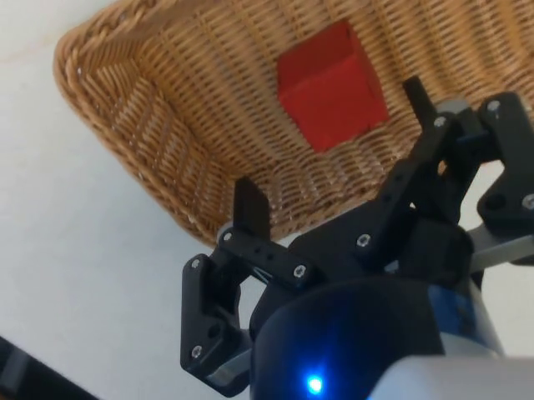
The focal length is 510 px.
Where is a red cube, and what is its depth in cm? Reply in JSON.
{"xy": [330, 93], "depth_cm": 29.0}
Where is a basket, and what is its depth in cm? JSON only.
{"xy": [169, 78], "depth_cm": 34.5}
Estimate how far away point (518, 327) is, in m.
0.56
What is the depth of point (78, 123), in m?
0.39
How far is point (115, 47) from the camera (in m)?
0.30
